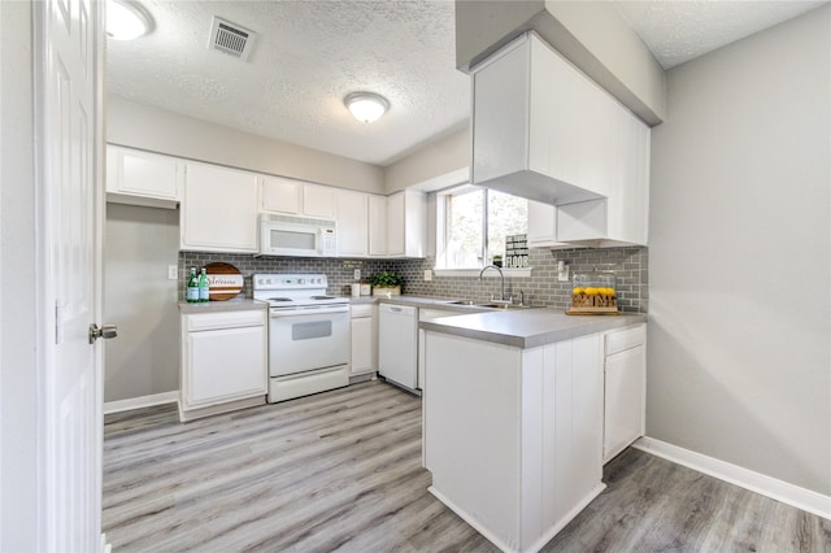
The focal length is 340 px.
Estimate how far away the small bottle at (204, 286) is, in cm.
299.9
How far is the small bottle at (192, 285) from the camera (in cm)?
294.1
